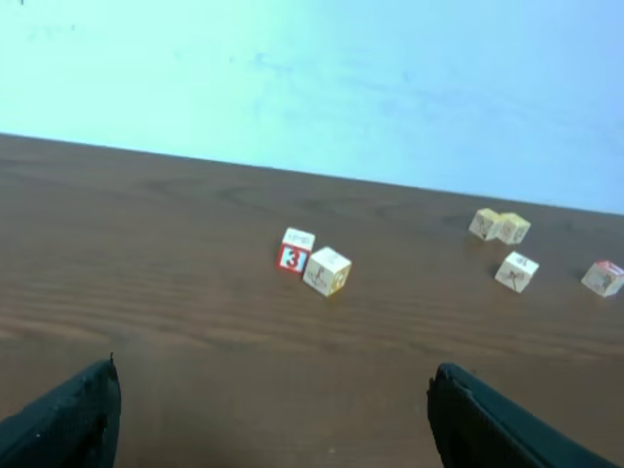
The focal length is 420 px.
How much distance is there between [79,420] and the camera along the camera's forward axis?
0.073 meters

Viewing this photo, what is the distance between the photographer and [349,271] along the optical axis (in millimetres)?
403

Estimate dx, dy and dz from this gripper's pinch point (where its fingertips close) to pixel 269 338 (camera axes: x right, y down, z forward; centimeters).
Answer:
(-2.5, 4.9, 24.0)

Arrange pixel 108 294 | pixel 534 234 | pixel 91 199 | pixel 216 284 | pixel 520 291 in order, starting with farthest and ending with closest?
1. pixel 534 234
2. pixel 520 291
3. pixel 91 199
4. pixel 216 284
5. pixel 108 294

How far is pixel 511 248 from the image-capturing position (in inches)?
22.63

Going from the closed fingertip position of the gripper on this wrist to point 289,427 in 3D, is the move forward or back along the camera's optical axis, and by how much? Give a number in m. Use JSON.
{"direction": "forward", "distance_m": 0.179}

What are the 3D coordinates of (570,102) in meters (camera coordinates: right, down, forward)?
(0.382, -0.196, 0.657)

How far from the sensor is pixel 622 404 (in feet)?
1.218

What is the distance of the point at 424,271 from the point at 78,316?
34.7cm

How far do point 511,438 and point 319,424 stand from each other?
235 millimetres

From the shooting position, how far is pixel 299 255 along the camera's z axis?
402 mm

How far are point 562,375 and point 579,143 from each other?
458 millimetres

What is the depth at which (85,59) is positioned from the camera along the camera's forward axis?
1.612 feet

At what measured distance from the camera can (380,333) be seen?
372 mm

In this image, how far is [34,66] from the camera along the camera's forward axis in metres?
0.483

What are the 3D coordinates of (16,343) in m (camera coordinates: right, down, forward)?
(-0.203, 0.075, 0.271)

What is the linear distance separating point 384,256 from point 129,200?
0.957ft

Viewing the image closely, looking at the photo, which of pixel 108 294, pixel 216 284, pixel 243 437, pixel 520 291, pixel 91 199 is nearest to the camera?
pixel 243 437

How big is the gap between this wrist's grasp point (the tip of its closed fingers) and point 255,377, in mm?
218

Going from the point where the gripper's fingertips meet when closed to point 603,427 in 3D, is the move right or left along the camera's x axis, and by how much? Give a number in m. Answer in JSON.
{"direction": "right", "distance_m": 0.235}

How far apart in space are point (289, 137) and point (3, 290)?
1.309 ft

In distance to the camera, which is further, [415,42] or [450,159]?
[450,159]

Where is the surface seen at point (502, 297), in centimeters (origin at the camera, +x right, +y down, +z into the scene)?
(20.3, 6.8, 46.9)

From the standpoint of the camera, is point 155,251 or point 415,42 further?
point 415,42

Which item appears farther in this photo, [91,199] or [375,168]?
[375,168]

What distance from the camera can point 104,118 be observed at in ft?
1.743

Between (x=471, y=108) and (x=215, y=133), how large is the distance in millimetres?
369
